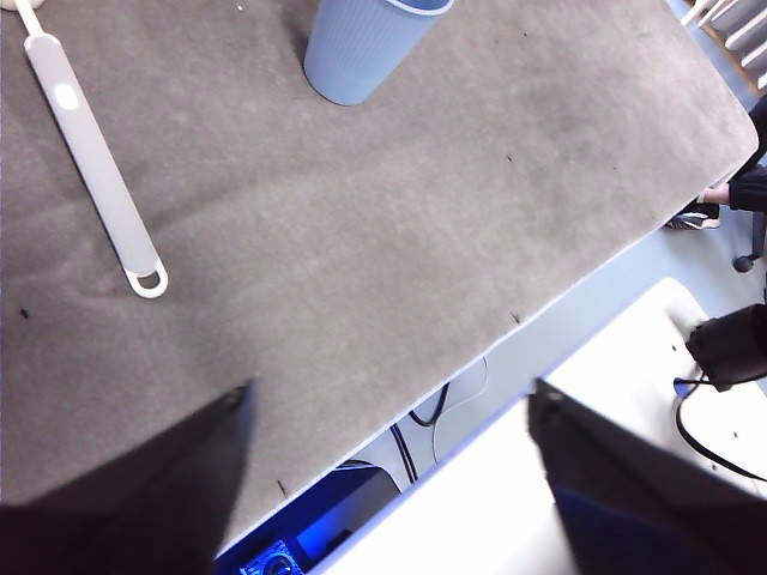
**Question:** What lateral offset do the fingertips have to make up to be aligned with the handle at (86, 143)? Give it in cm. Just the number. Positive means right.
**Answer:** -17

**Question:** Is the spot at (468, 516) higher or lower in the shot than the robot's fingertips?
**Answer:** lower

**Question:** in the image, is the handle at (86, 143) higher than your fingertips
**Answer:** yes

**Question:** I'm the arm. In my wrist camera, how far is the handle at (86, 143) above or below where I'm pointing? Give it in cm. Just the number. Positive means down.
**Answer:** -4

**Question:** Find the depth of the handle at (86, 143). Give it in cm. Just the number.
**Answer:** 30

